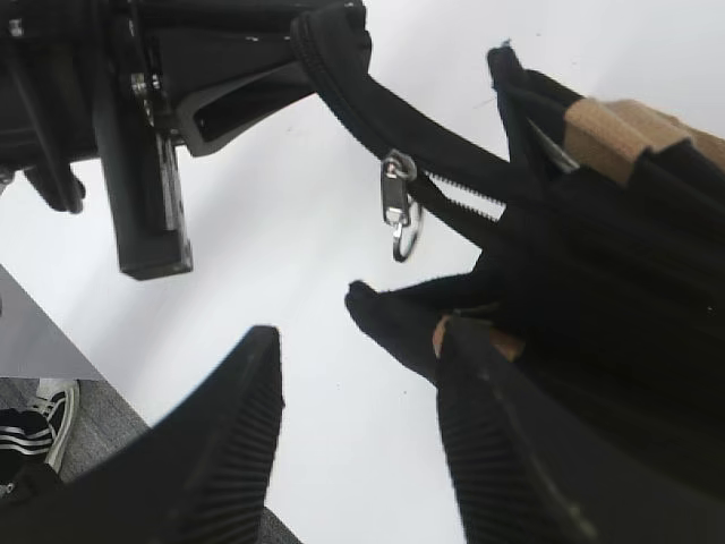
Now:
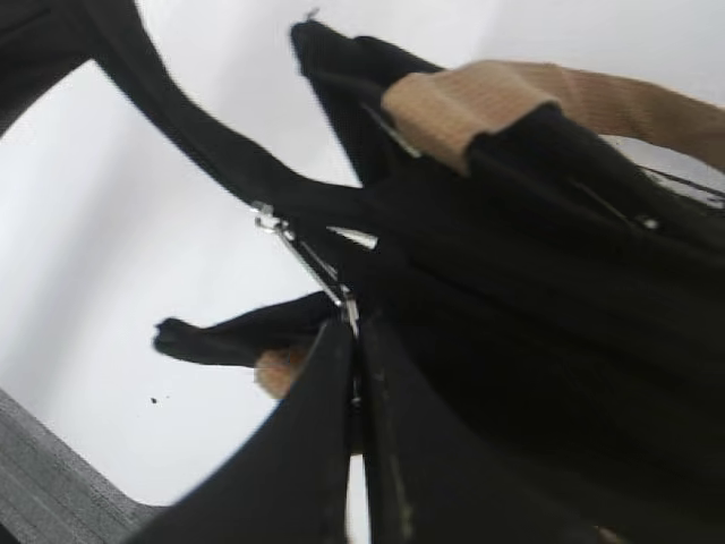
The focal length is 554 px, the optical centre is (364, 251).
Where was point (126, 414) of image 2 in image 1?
hidden
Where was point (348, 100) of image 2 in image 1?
[534, 113]
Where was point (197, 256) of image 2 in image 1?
[302, 263]
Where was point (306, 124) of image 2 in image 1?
hidden
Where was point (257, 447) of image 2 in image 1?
on the gripper
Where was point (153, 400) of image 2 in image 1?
hidden
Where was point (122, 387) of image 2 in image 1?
hidden
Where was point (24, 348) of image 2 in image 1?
[124, 328]
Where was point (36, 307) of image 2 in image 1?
[143, 292]
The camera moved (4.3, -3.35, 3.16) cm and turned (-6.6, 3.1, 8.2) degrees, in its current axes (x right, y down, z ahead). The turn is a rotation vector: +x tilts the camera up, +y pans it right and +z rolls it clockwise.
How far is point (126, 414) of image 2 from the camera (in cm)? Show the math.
Match in image 1: hidden, so can't triangulate
Depth ≈ 39.5 cm
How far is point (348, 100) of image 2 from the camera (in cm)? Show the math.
Match in image 1: (534, 113)
Lens distortion: small
Corrected for the turn = (534, 113) rotated by (6.6, -3.1, -8.2) degrees = (481, 24)
Shift in x = 481 − 348 = 133 px
Pixels from centre = 481 − 364 = 117 px
Depth = (focal length × move right − pixels from centre × move ahead) / shift = (554 × 4.3 − 117 × 3.16) / 133 = (2382.2 − 369.72) / 133 = 2012.48 / 133 = 15.1 cm
